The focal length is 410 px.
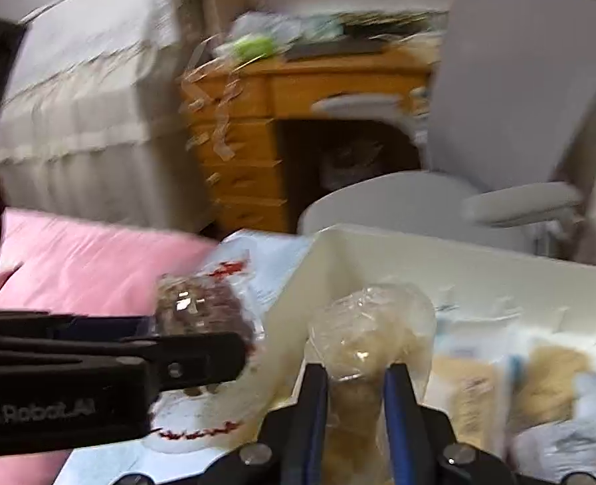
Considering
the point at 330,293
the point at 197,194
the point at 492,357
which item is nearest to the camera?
the point at 492,357

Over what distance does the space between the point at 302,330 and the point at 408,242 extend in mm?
126

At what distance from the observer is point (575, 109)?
0.55 meters

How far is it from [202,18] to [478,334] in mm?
1527

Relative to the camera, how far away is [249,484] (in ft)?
0.22

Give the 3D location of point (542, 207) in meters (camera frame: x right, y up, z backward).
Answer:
(0.333, 0.053, -0.486)

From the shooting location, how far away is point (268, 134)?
50.23 inches

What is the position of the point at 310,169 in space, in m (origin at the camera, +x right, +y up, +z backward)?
(0.045, 0.275, -1.532)

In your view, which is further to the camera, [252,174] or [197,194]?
[197,194]

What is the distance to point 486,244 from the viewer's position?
0.75m

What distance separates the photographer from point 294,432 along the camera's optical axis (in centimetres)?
8.2

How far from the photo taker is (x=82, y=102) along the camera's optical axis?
1.38 metres

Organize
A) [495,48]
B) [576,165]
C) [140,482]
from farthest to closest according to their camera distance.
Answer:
[495,48] → [576,165] → [140,482]

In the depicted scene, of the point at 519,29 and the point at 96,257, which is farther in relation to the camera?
the point at 96,257

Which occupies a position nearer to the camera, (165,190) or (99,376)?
(99,376)

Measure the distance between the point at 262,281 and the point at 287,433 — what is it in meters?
0.39

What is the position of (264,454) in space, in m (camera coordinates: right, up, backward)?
(-0.008, -0.043, -0.074)

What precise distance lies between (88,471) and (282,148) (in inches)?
46.24

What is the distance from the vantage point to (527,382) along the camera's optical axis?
0.894 feet

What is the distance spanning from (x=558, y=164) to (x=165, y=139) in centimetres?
126.4

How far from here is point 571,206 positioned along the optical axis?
50.8 centimetres

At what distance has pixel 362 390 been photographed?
0.387 feet

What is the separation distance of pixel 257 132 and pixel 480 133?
28.85 inches
